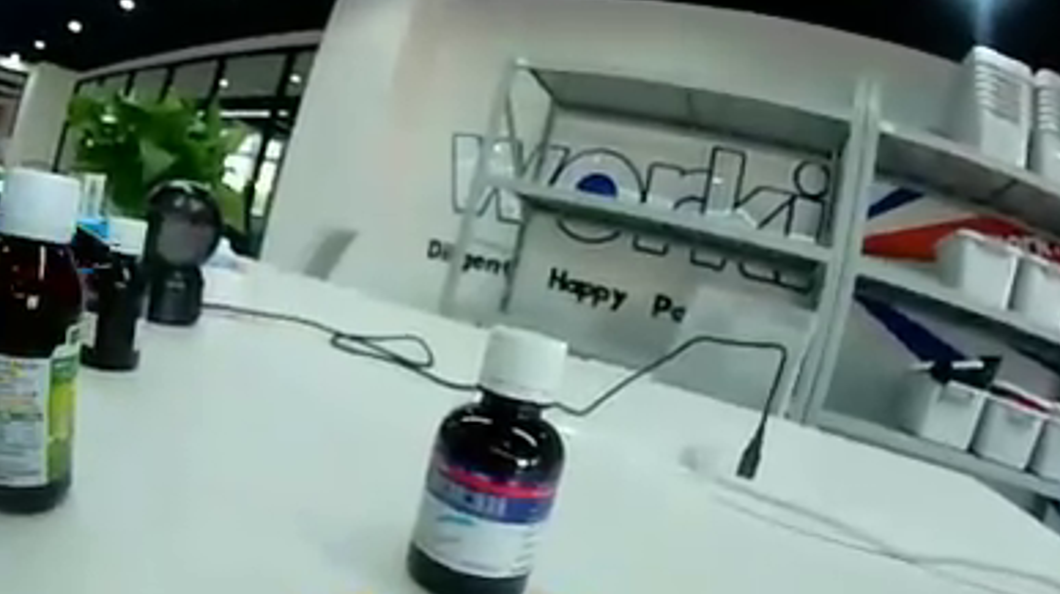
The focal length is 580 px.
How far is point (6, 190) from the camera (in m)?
0.14
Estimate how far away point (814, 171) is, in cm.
226.5
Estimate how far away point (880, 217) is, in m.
2.14
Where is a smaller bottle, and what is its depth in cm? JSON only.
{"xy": [486, 491], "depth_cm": 18.7}
